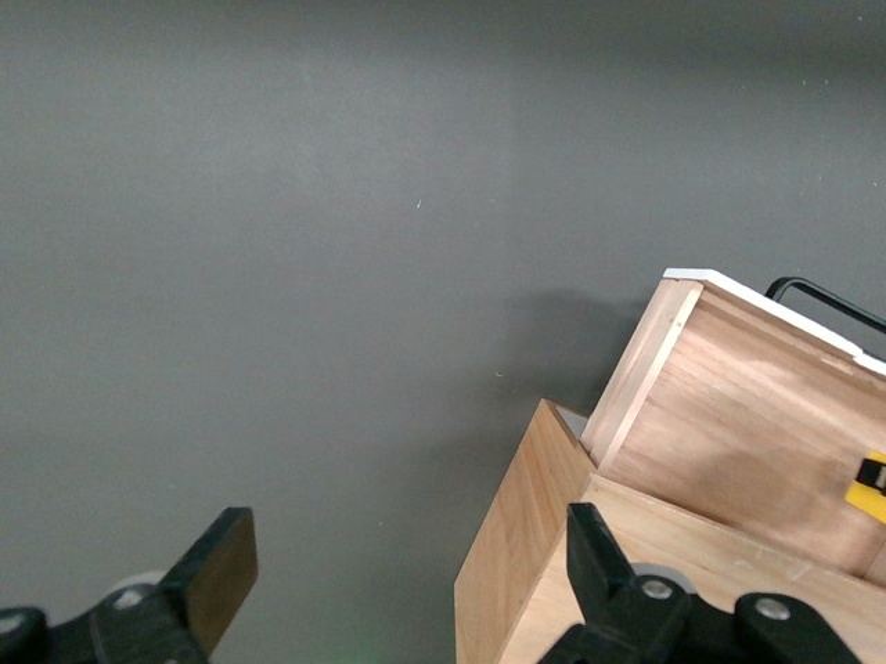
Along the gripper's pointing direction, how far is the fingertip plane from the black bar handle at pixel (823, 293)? around 28.3 cm
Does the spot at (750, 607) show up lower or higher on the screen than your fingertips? lower
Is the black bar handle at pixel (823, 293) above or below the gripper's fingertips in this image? above
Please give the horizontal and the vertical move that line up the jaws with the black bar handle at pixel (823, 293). 32.0 cm right / 7.4 cm up
